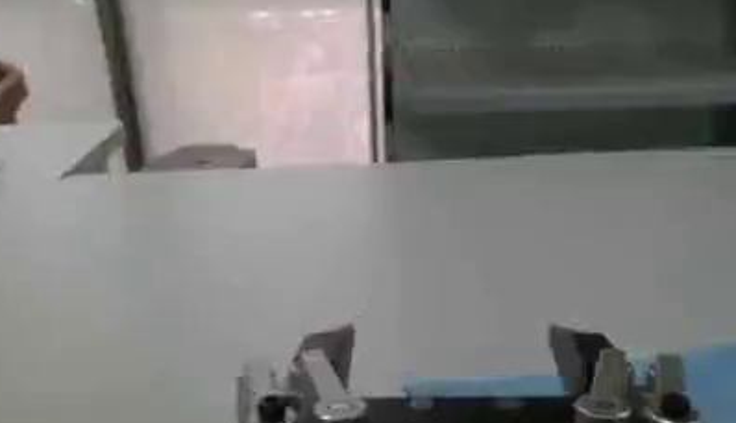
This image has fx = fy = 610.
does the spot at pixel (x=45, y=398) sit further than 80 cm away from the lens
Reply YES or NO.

NO.

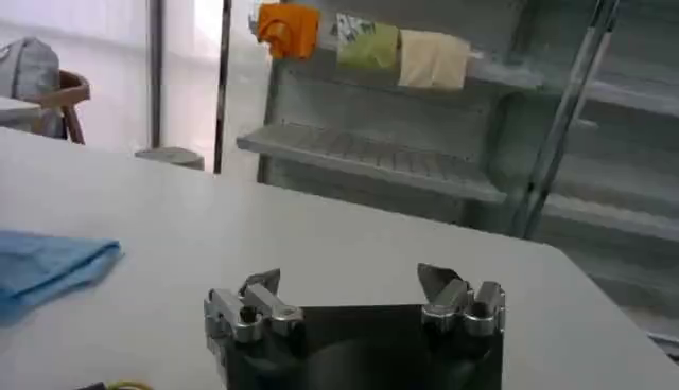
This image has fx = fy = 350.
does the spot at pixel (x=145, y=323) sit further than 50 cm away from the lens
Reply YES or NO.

NO.

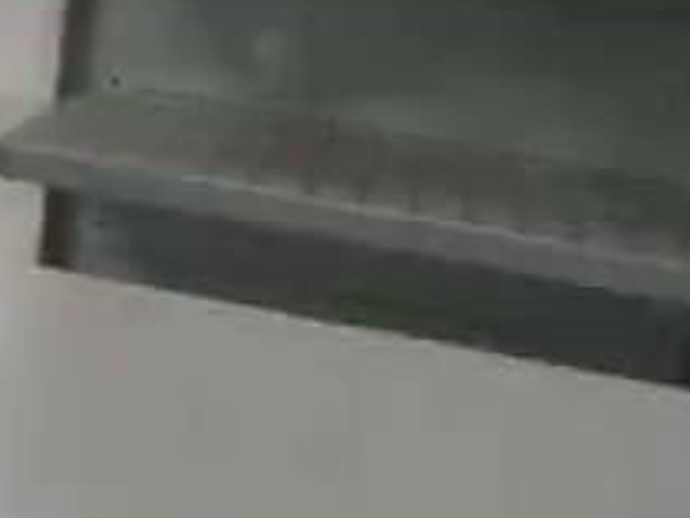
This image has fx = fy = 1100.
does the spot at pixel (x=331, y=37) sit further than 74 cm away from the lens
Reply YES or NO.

YES.

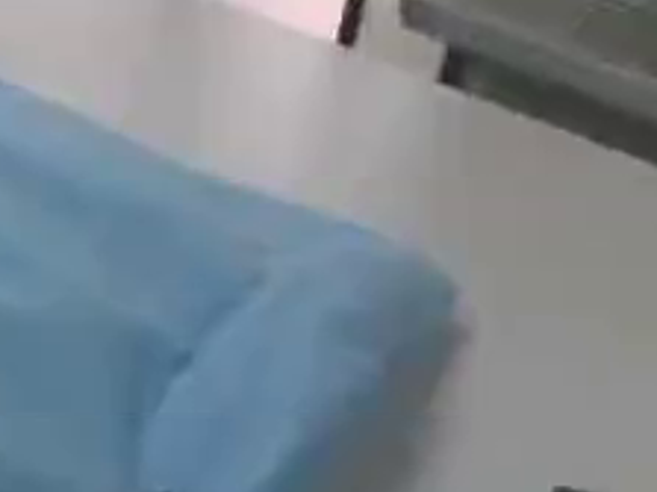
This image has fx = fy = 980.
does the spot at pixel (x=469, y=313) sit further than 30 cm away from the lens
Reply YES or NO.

YES.

